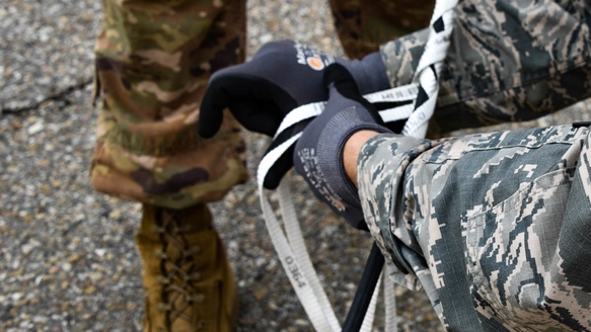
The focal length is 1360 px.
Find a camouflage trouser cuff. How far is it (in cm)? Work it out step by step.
Location: (170, 171)
Endpoints: (91, 177), (245, 165)
Span in the image = √((245 - 91)² + (177 - 165)²) = 154 px
Actual span ≈ 13.9 cm
Distance from the camera = focal length × actual span / span in the image = 1360 × 13.9 / 154 = 122.8 cm
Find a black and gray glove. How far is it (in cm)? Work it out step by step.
Location: (279, 92)
Endpoints: (198, 122), (380, 60)
Span in the image = √((380 - 198)² + (122 - 60)²) = 192 px
Actual span ≈ 15.5 cm
Distance from the camera = focal length × actual span / span in the image = 1360 × 15.5 / 192 = 109.8 cm
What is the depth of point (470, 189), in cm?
92.0
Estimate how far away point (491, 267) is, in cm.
89.9
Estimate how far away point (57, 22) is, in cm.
160.4
